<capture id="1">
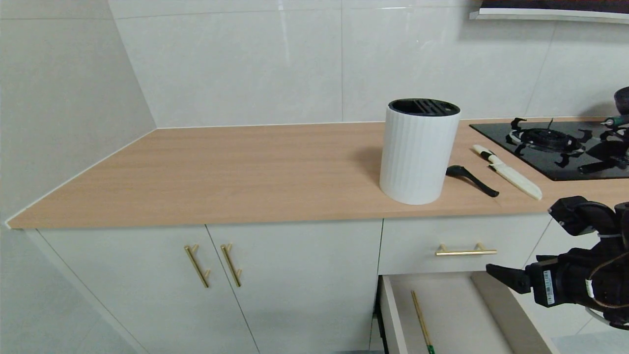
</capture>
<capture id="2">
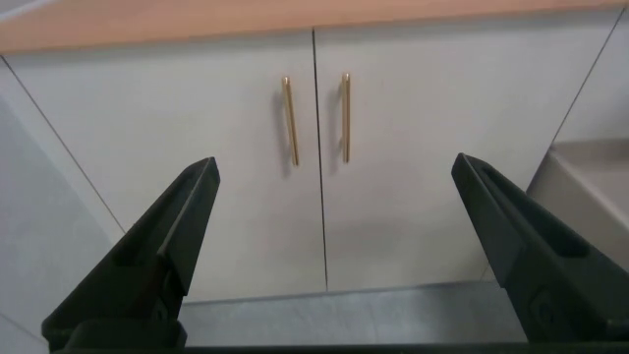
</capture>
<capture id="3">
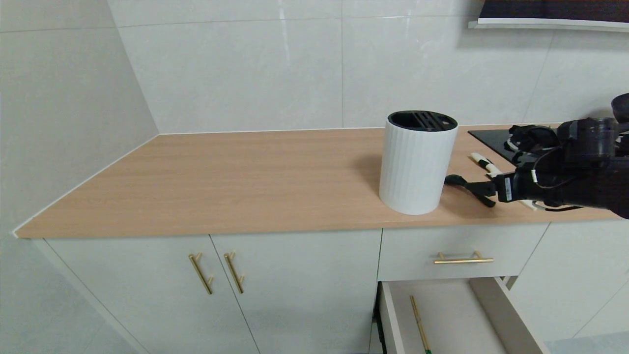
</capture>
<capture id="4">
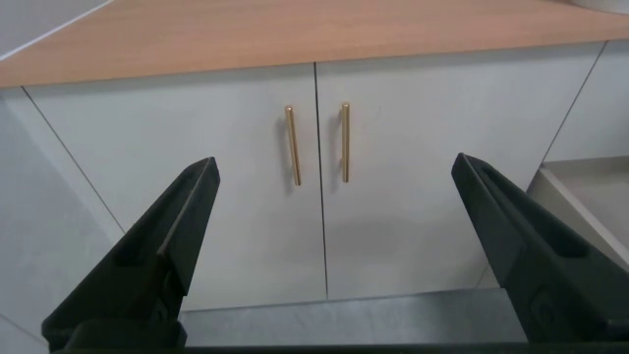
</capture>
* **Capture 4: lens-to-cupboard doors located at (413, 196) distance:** 24 inches
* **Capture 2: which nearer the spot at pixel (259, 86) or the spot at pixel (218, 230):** The spot at pixel (259, 86)
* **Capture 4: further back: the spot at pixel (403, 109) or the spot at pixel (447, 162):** The spot at pixel (447, 162)
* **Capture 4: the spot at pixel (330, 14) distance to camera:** 21 inches
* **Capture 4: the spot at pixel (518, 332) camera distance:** 33 inches
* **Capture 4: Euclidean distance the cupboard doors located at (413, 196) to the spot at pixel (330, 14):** 14 inches
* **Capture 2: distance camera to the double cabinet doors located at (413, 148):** 21 inches
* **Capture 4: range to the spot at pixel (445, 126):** 20 inches
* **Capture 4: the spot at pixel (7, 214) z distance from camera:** 17 inches
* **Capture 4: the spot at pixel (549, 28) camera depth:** 17 inches
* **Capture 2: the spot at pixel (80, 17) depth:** 15 inches
